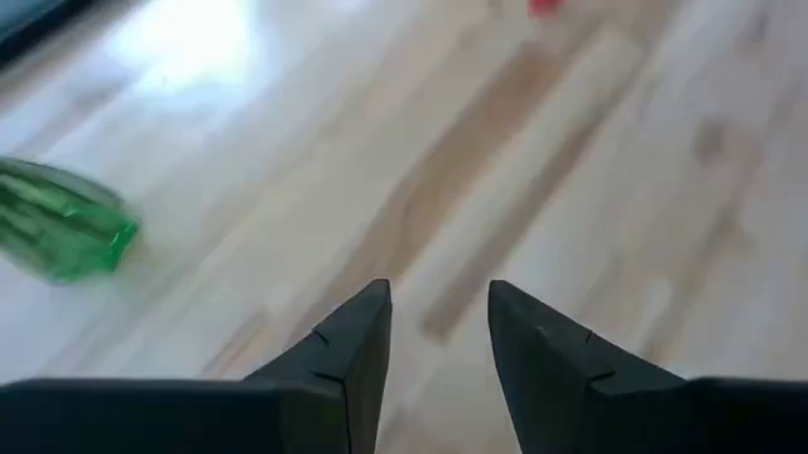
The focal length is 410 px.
Input: Which way to the green vase @ column 68, row 226 from the tool tip, left or right? Tell me briefly.
Output: That's left.
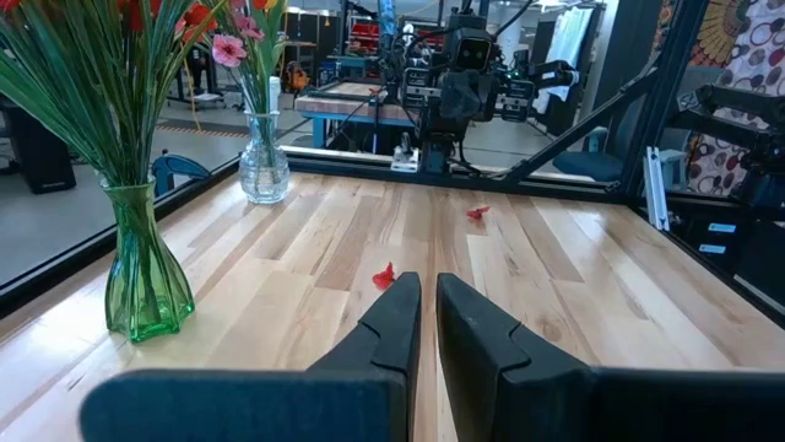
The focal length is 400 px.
Input: Which way to the green vase @ column 149, row 290 from the tool tip, left or right? Tell me briefly.
Output: That's left.
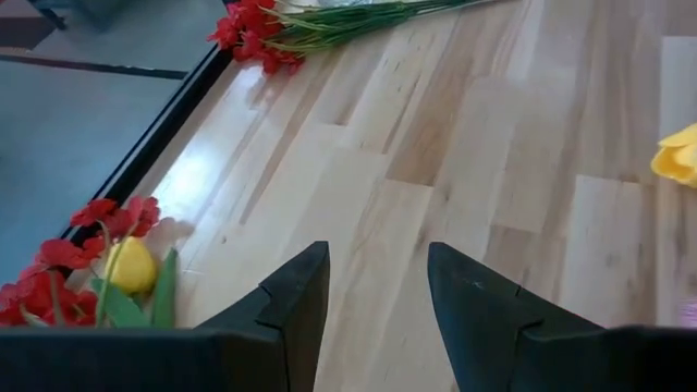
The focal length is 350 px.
Input: Which way to the yellow bloom @ column 673, row 163 from the tool tip, left or right? Tell me briefly.
Output: That's right.
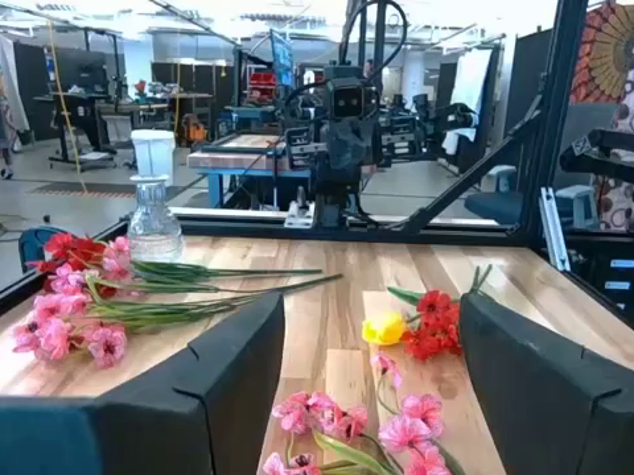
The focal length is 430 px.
Input: Which way to the yellow bloom @ column 383, row 329 from the tool tip, left or right? Tell me briefly.
Output: That's right.
